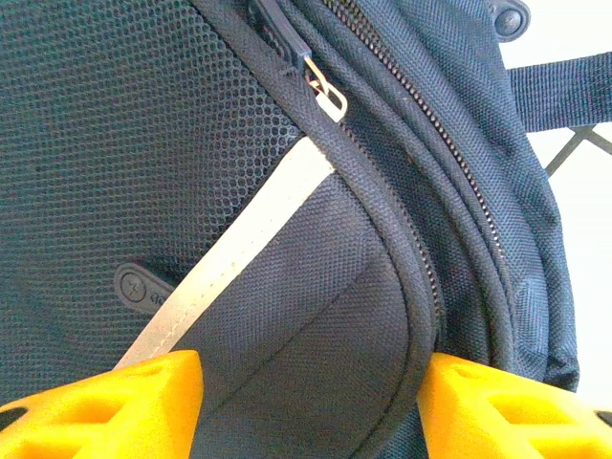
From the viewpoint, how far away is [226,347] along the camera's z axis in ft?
0.30

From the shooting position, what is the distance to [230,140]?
8.2 cm

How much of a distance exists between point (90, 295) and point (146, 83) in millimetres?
58

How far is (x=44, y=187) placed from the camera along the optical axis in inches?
3.94

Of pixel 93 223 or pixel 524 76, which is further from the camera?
pixel 524 76

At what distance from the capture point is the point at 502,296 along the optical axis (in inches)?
3.48

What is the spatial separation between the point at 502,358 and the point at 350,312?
0.04 metres

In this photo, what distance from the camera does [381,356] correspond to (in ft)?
0.28

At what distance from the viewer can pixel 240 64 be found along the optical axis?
79mm

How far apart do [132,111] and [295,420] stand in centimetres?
8.6

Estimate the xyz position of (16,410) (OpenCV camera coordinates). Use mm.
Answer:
(-49, 31, 64)

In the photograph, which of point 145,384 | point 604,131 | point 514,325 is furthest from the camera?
point 604,131

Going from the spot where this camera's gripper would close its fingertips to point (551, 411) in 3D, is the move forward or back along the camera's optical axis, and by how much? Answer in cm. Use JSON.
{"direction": "back", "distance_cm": 2.7}

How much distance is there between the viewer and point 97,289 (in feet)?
0.33

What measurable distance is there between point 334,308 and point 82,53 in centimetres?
8.4

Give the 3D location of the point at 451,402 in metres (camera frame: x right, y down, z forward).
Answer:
(0.029, 0.033, 0.073)

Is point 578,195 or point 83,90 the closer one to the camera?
point 83,90

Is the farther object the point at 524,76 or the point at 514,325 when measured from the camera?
the point at 524,76

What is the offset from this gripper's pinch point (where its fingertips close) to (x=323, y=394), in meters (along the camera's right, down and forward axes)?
(0.003, 0.006, -0.001)

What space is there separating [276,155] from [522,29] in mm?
115

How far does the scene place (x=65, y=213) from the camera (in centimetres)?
9.9

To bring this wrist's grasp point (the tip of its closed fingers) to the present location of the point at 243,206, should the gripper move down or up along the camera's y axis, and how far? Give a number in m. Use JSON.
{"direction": "up", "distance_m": 0.040}

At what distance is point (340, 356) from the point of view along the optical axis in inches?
3.47

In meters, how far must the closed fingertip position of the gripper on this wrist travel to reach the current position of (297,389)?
0.006

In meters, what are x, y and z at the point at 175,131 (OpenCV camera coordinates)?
(-0.030, -0.023, 0.087)

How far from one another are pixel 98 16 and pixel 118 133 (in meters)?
0.03

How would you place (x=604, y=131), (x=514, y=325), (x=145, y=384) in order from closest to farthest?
(x=145, y=384)
(x=514, y=325)
(x=604, y=131)
